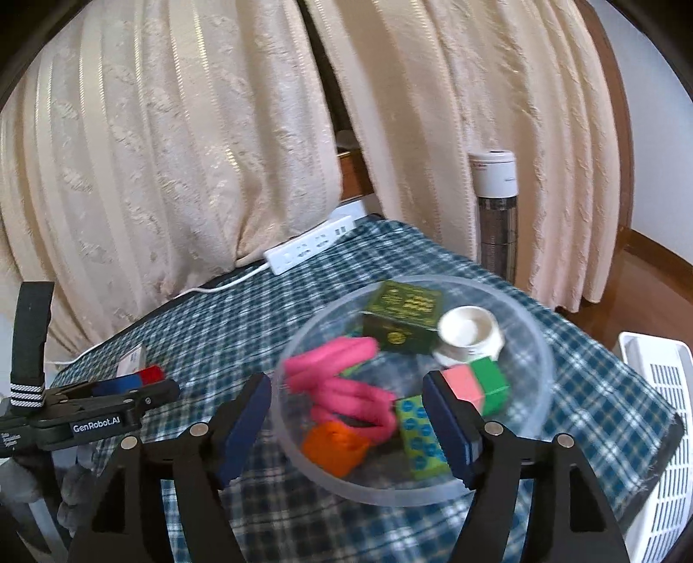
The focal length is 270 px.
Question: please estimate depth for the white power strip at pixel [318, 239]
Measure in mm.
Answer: 493 mm

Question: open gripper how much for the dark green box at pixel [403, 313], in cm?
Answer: 6.3 cm

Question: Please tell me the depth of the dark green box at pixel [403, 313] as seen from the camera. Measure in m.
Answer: 0.223 m

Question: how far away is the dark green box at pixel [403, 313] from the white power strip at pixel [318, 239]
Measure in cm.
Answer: 31.6 cm

